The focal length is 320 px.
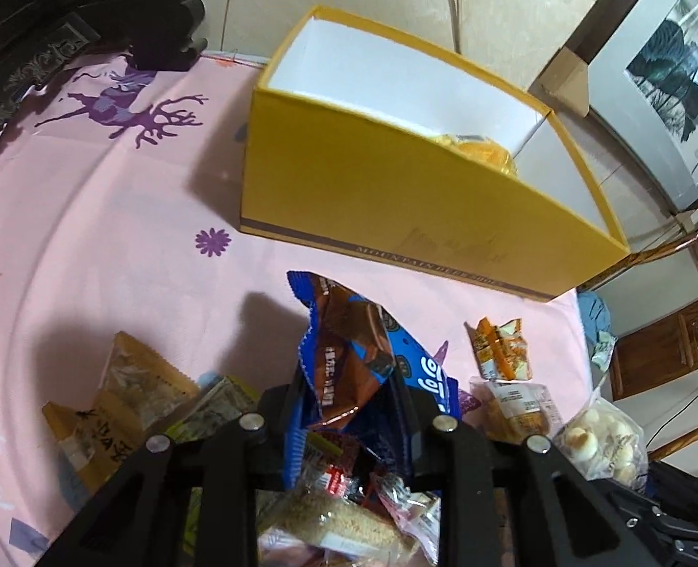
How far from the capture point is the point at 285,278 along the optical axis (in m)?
0.223

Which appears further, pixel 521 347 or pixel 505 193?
pixel 521 347

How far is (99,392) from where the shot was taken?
0.119m

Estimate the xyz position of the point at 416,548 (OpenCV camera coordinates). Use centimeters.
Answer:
(4.1, 16.0, 13.5)

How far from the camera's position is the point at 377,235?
0.220 metres

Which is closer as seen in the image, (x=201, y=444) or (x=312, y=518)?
(x=201, y=444)

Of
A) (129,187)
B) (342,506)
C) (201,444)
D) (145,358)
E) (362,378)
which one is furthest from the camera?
(129,187)

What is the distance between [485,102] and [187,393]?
42.4 centimetres

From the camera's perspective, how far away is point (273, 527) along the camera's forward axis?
11.3 centimetres

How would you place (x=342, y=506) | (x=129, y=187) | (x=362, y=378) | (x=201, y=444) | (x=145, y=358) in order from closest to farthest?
(x=201, y=444)
(x=362, y=378)
(x=342, y=506)
(x=145, y=358)
(x=129, y=187)

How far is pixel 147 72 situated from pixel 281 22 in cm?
19.6

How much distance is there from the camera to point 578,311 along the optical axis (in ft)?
1.053

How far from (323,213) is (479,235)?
0.111 meters

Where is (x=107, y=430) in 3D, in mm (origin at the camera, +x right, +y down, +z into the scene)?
(-120, 73, 109)

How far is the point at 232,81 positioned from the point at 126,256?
267 mm

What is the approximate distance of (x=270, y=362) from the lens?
19.4 centimetres

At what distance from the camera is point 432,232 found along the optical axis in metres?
0.211

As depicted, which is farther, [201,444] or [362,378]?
[362,378]

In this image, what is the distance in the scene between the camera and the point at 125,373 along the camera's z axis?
13.8 cm

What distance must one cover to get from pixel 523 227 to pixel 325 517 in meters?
0.216

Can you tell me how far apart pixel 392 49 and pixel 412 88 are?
0.189 feet

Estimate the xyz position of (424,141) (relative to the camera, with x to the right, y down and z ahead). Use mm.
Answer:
(38, -72, 144)

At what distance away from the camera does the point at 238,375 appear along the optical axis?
18.3 centimetres
